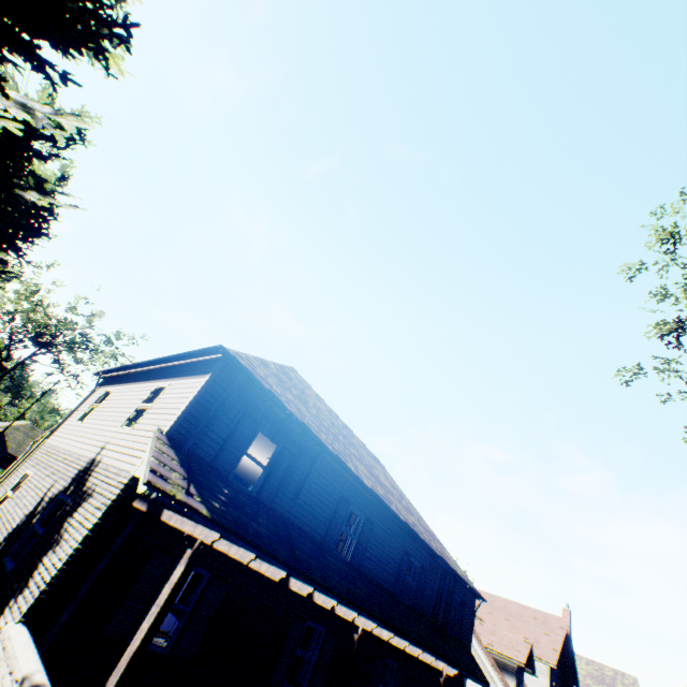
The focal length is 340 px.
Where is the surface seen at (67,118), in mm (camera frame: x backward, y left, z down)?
(-4707, 3788, -3082)

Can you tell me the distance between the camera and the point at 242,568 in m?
5.64

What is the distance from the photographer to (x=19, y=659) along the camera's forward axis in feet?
16.3

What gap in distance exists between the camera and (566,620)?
32812 mm

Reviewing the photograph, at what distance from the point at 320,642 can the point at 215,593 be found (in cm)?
461

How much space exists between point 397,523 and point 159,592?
9.52m

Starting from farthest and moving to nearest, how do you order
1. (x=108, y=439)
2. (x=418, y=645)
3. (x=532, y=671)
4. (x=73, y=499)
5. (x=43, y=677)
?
(x=532, y=671) → (x=418, y=645) → (x=108, y=439) → (x=73, y=499) → (x=43, y=677)

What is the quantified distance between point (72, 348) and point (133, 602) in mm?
46205

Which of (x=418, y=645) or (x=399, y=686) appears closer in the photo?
(x=418, y=645)

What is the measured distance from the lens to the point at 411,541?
15.1m

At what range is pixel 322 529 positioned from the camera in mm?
11250

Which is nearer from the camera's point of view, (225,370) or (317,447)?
(225,370)

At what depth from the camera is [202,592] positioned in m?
8.12

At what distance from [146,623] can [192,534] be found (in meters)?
1.13

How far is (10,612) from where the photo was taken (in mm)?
6152

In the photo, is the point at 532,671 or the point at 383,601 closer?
the point at 383,601

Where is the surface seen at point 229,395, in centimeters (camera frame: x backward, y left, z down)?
(-927, 308, 140)

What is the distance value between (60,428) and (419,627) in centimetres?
1624

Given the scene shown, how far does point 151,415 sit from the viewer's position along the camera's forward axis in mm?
9188

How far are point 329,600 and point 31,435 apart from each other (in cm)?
6385

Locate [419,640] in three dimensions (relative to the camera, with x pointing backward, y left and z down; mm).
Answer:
(-12586, -2773, 10875)

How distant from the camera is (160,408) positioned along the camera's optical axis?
9234 mm

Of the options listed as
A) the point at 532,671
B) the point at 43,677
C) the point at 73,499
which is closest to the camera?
the point at 43,677
